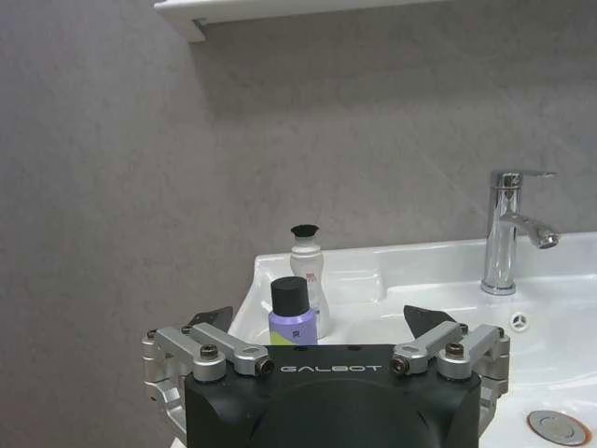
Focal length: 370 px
What is the depth value of the surface at <99, 22>? 576mm
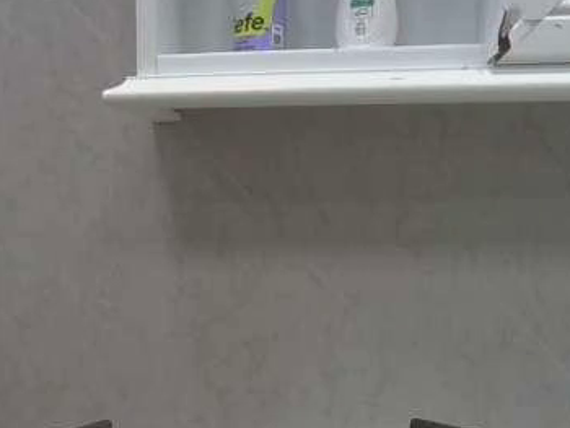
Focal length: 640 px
What is the depth value of the surface at <556, 228>? 590mm
